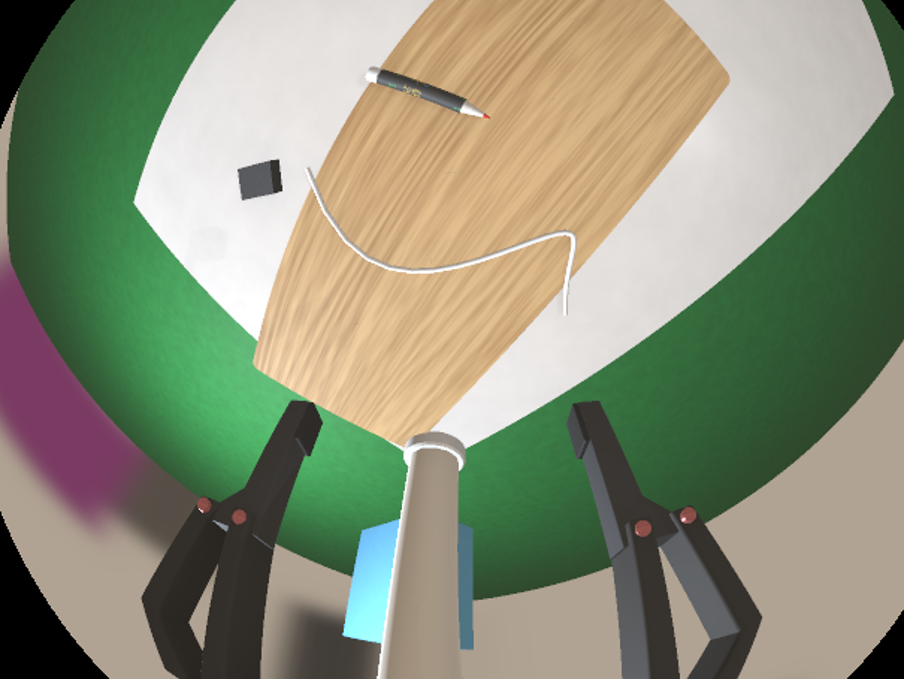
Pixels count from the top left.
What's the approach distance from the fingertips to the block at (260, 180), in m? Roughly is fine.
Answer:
Around 0.21 m forward.
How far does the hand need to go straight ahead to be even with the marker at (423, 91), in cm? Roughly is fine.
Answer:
That'd be 20 cm.
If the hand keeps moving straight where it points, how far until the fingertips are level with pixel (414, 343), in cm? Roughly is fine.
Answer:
Still 21 cm.
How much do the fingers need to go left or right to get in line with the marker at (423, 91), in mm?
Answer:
About 25 mm left, I think.
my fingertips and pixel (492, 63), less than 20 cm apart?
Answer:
No.
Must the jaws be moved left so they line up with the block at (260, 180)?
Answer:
Yes.
